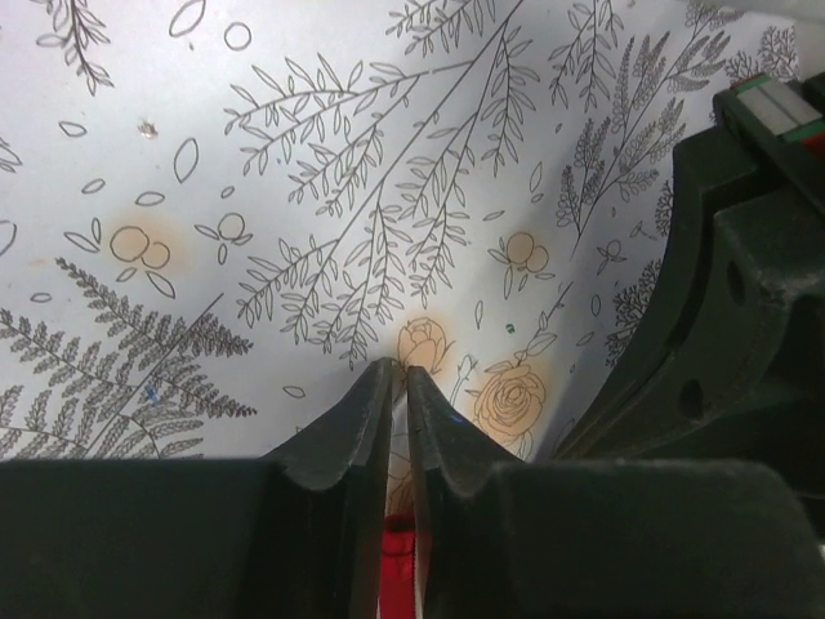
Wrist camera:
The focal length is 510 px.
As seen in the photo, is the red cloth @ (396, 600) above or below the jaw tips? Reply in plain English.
In the photo, the red cloth @ (396, 600) is below the jaw tips.
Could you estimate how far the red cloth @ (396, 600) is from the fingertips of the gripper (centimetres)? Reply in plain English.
The gap from the gripper tips to the red cloth @ (396, 600) is around 7.4 cm.
